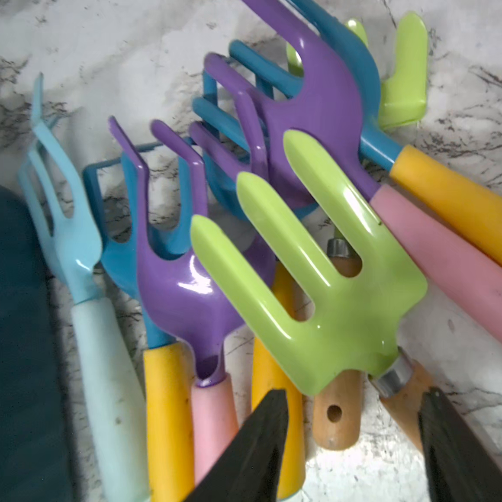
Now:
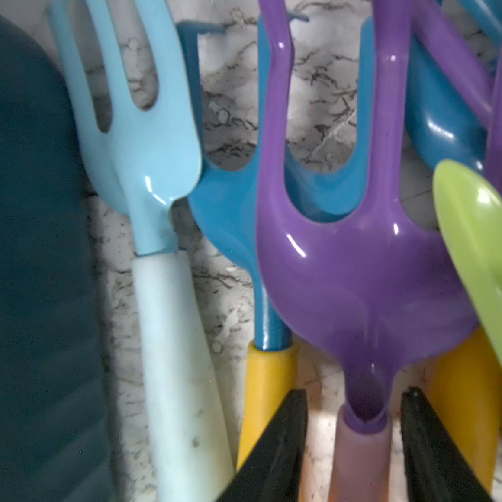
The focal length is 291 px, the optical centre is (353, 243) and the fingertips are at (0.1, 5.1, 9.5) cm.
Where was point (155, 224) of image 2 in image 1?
[83, 283]
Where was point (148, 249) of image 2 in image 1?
[79, 299]
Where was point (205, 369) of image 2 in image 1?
[124, 372]
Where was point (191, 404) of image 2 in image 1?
[113, 395]
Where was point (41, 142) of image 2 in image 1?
[12, 251]
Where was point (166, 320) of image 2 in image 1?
[93, 342]
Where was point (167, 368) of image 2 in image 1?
[95, 372]
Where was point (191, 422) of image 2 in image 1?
[114, 407]
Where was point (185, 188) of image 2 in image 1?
[96, 257]
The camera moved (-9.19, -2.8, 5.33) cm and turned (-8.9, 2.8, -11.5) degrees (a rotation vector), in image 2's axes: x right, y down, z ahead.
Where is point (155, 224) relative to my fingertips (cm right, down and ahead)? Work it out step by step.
In image 1: (83, 283)
Lens distortion: small
Corrected for the turn = (83, 283) rotated by (8.9, -2.8, 11.5) degrees = (56, 180)
Parallax in x = 56 - 155 = -99 px
Pixels from centre = 56 - 353 = -297 px
Depth = (focal length × move right - pixels from centre × move ahead) / parallax = (291 × (-9.19) - (-297) × 5.33) / (-99) = (-2674.29 - (-1583.01)) / (-99) = -1091.28 / (-99) = 11.0 cm
Right of the camera = (x - centre x) × depth / focal length = (155 - 353) × 11.0 / 291 = -7.5 cm
Down from the camera = (y - centre y) × depth / focal length = (224 - 243) × 11.0 / 291 = -0.7 cm
From the fingertips = (right, down, depth) - fingertips = (-7.5, -0.7, 11.0) - (0.1, 5.1, 9.5) = (-7.6, -5.8, 1.5) cm
Between the fingers? no
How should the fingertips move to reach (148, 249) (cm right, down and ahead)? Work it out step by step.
In image 1: (79, 299)
Lens distortion: small
Corrected for the turn = (79, 299) rotated by (8.9, -2.8, 11.5) degrees = (50, 196)
Parallax in x = 50 - 148 = -98 px
Pixels from centre = 50 - 353 = -303 px
Depth = (focal length × move right - pixels from centre × move ahead) / parallax = (291 × (-9.19) - (-303) × 5.33) / (-98) = (-2674.29 - (-1614.99)) / (-98) = -1059.3 / (-98) = 10.8 cm
Right of the camera = (x - centre x) × depth / focal length = (148 - 353) × 10.8 / 291 = -7.6 cm
Down from the camera = (y - centre y) × depth / focal length = (249 - 243) × 10.8 / 291 = 0.2 cm
From the fingertips = (right, down, depth) - fingertips = (-7.6, 0.2, 10.8) - (0.1, 5.1, 9.5) = (-7.7, -4.9, 1.3) cm
Between the fingers? no
